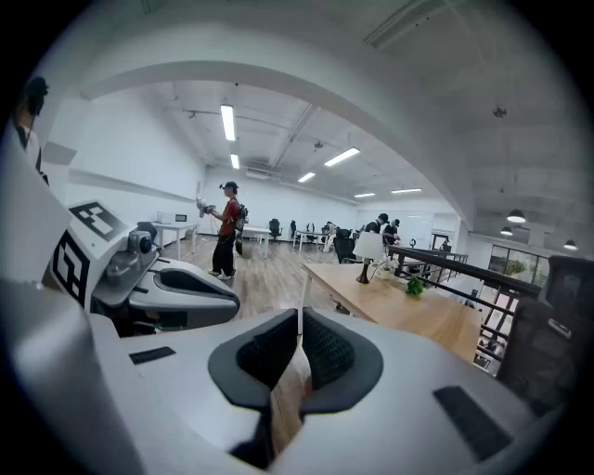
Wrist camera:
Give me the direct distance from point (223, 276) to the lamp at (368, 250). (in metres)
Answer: 2.44 metres
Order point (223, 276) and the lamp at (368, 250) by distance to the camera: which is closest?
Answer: the lamp at (368, 250)
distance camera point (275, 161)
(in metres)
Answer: 5.31 metres
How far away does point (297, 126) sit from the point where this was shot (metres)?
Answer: 3.04 metres
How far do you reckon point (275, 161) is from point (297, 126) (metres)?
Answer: 2.48 metres
